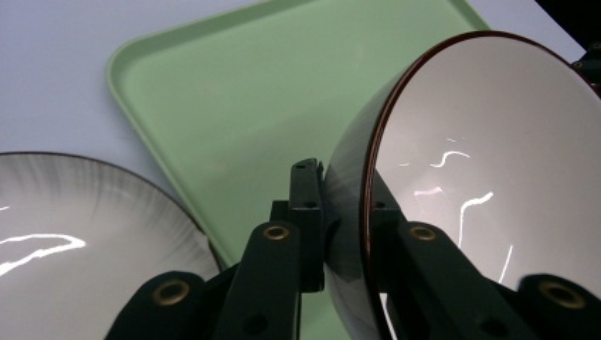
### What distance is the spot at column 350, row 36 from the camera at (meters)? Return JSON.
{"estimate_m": 0.293}

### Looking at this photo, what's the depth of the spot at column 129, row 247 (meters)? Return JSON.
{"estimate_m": 0.167}

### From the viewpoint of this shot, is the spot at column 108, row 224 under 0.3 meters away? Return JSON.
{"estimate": true}

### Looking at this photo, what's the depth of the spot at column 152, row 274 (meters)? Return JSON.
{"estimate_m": 0.167}

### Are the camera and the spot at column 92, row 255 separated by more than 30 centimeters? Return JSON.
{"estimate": false}

